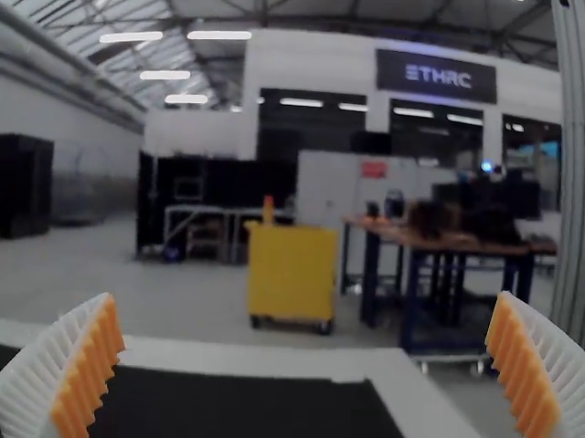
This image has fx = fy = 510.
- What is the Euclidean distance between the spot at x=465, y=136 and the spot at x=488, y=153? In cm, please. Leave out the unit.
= 44.3
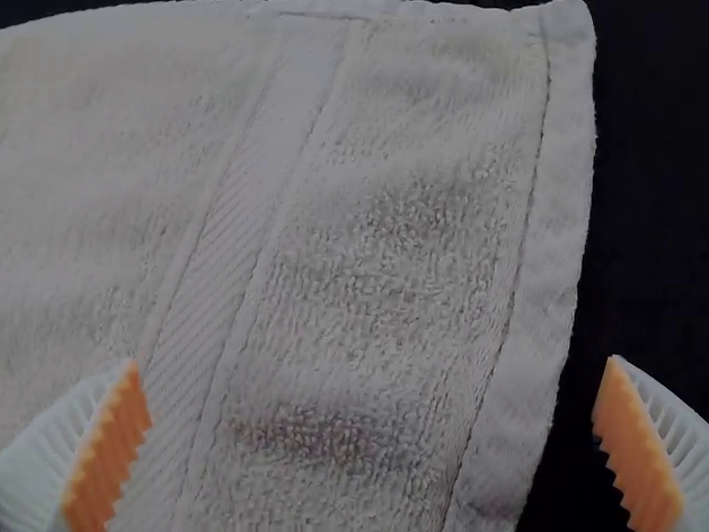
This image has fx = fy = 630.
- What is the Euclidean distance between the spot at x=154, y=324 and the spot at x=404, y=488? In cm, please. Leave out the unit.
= 7.1
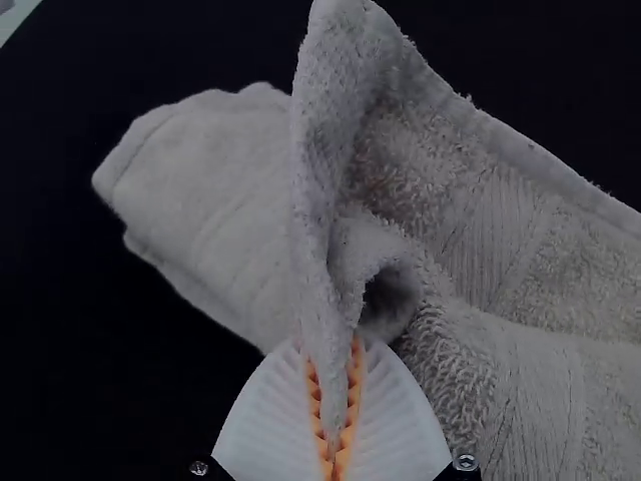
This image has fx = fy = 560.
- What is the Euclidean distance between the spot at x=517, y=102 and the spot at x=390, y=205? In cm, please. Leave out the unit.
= 9.1
